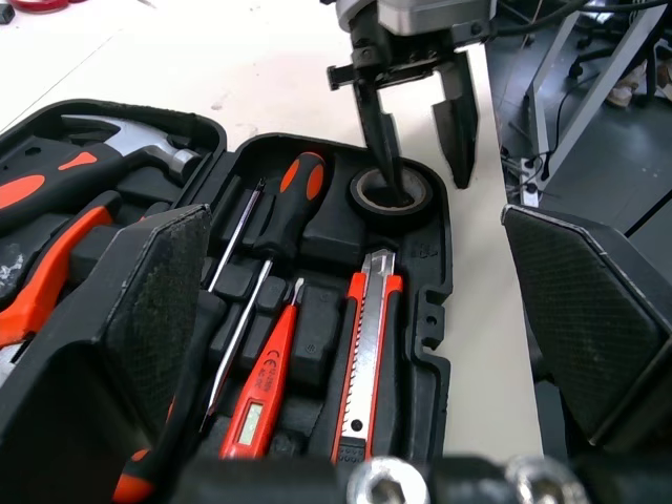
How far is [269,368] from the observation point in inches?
7.09

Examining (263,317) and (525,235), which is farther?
(263,317)

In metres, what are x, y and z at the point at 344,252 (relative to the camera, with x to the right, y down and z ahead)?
(0.004, 0.001, 0.228)

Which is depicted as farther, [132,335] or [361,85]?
[361,85]

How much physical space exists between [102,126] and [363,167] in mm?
177

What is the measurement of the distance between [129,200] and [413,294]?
174mm

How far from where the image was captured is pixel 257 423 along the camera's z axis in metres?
0.165

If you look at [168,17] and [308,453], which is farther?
[168,17]

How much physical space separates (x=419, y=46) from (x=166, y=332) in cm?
21.2

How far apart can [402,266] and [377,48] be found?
12.1cm

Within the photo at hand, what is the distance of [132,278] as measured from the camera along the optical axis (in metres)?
0.062

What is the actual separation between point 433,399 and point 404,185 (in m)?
0.132

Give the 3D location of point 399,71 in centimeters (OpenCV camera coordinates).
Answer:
(3.7, -10.8, 25.1)

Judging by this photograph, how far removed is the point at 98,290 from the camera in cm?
6.0

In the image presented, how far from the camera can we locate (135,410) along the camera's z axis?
63 mm

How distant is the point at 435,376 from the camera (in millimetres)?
179

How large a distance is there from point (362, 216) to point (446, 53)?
0.101m

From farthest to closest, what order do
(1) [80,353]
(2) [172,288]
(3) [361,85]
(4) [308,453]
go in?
(3) [361,85] > (4) [308,453] > (2) [172,288] > (1) [80,353]

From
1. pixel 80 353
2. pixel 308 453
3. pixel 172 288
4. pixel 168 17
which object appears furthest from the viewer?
pixel 168 17

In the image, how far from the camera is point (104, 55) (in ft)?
1.361

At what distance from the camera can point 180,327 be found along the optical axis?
0.258 ft

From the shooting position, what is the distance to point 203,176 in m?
0.246

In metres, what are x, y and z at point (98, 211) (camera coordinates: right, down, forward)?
(-0.129, -0.021, 0.220)
